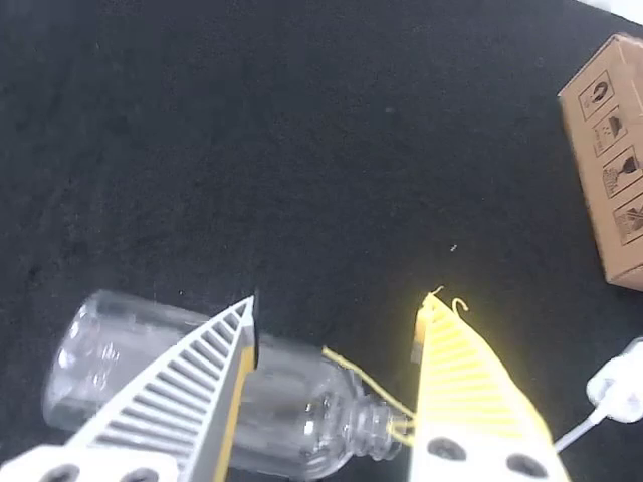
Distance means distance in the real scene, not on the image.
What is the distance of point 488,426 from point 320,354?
109mm

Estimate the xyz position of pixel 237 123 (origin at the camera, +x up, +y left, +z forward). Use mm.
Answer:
(60, 39, 242)

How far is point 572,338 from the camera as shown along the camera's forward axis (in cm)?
22.3

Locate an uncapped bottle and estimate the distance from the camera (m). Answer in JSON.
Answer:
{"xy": [132, 351], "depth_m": 0.168}

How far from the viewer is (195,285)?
0.19m

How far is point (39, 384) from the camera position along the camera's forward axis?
16.1 centimetres

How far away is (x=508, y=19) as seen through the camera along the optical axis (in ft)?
1.17

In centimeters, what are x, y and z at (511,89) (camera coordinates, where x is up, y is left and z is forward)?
(9.9, -13.7, 31.2)

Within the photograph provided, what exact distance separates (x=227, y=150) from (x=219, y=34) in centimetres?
8.7

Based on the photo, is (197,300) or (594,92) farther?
(594,92)

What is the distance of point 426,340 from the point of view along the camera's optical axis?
0.11 meters

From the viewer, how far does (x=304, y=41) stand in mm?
287

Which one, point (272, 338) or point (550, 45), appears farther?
point (550, 45)

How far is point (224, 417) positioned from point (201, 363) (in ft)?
0.04

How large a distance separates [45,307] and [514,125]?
278mm

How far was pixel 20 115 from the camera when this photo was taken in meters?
0.21

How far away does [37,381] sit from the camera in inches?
6.35

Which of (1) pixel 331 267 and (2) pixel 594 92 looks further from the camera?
(2) pixel 594 92
